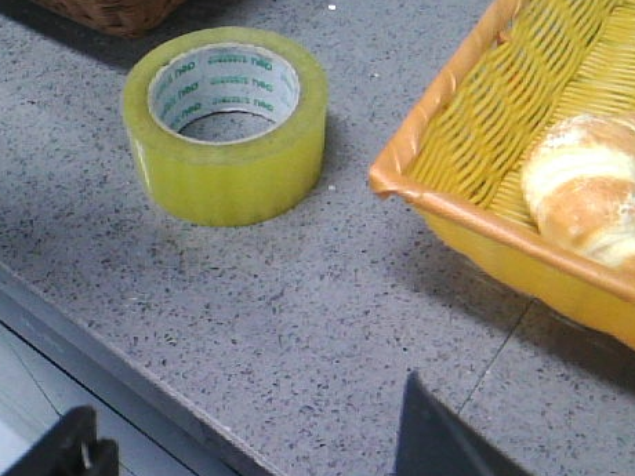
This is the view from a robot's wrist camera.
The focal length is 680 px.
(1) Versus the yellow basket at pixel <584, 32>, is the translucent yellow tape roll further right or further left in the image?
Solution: left
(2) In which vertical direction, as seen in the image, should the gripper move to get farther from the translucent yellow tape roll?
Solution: down
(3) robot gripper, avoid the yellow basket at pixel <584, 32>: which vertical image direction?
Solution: down
